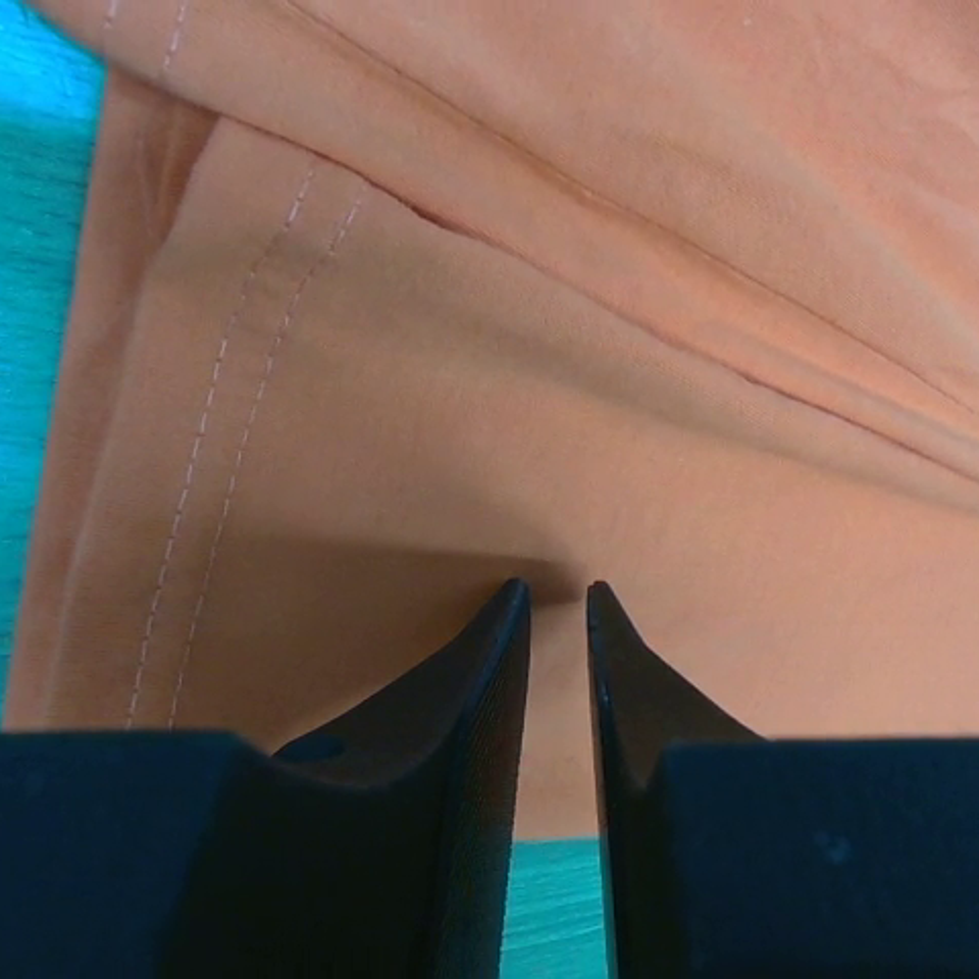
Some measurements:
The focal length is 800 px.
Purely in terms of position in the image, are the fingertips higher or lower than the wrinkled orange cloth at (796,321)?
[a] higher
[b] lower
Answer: b
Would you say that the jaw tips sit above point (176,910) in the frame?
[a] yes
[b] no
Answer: a
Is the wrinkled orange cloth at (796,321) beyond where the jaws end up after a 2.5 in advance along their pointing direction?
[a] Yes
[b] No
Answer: b
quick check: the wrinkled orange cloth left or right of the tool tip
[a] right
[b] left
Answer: a
